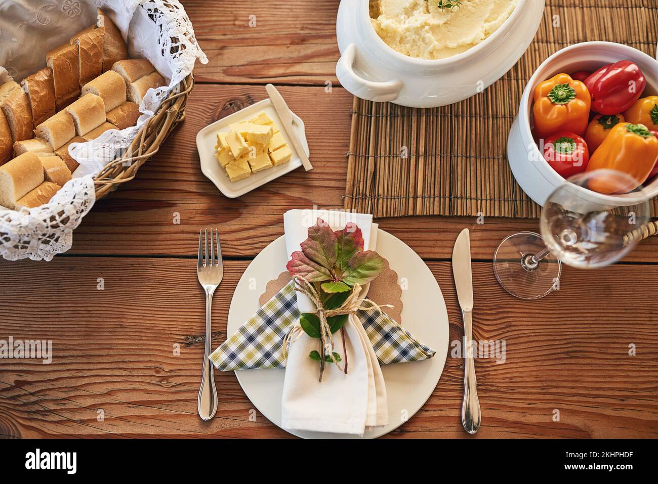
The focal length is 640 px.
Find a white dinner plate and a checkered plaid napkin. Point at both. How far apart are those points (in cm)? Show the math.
White dinner plate: pixel (397, 375), depth ≈ 72.2 cm
Checkered plaid napkin: pixel (282, 320), depth ≈ 72.2 cm
Gap across the image ≈ 14.4 cm
Depth gap = 72.2 − 72.2 = 0.0 cm
Straight-line distance = √(gap across the image² + depth gap²) = √(14.4² + 0.0²) = 14.4 cm
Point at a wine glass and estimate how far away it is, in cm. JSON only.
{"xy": [572, 233], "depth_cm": 66.9}
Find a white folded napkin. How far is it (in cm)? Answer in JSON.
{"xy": [362, 361], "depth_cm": 69.2}
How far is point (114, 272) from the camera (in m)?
0.76
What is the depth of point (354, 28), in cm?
66.3
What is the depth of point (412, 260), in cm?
75.0
